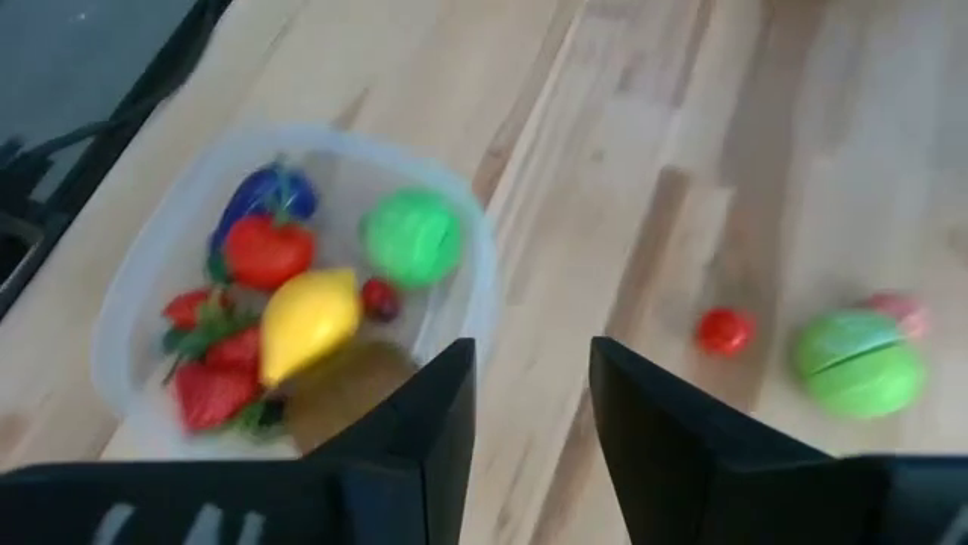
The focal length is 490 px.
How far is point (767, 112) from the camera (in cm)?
31.9
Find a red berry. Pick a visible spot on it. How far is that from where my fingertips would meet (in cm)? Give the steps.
Where the fingertips would meet: pixel (541, 359), depth ≈ 10.9 cm
Red berry: pixel (725, 332), depth ≈ 25.6 cm
Forward = object depth − fingertip depth = 25.6 − 10.9 = 14.7 cm
Right of the fingertips ≈ 11.1 cm
Down from the fingertips ≈ 1.1 cm
Straight-line distance = √(forward² + right² + down²) = √(14.7² + 11.1² + 1.1²) = 18.5 cm
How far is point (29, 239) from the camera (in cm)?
26.8
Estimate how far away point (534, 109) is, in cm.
31.7
